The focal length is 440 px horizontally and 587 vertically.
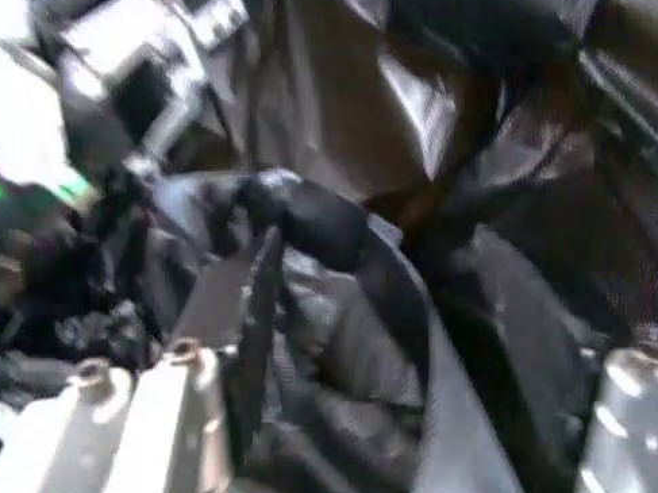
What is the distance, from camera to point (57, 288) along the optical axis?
2.458ft

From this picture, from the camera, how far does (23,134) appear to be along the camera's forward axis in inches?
8.01

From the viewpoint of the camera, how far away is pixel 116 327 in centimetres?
73.9

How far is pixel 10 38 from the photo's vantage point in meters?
0.19

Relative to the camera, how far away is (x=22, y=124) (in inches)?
7.95
